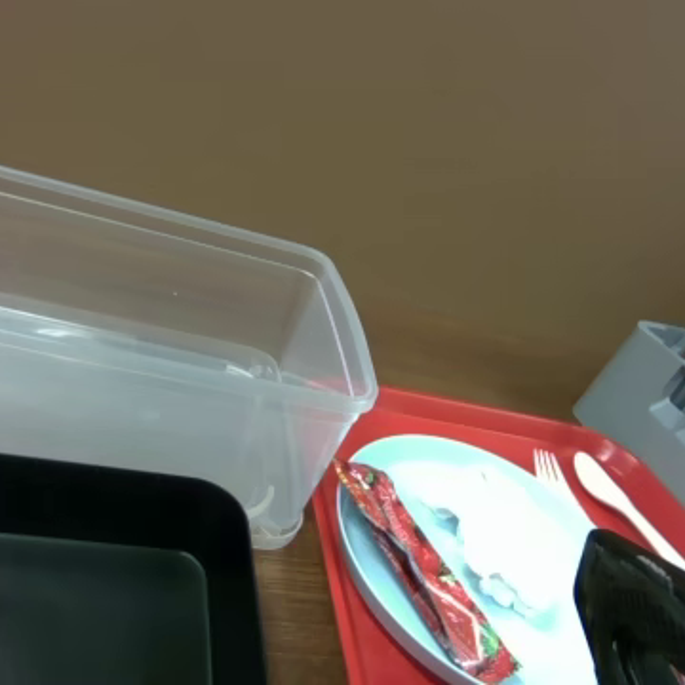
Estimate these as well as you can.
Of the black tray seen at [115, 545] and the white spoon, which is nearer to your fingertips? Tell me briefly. It would be the black tray.
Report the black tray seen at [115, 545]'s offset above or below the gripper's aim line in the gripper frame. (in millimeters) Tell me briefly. It's 144 mm down.
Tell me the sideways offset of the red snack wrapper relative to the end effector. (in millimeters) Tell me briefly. 85 mm right, more or less.
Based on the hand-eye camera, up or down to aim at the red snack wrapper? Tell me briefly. Should be down.
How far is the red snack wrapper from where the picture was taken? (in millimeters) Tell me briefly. Looks like 304 mm.
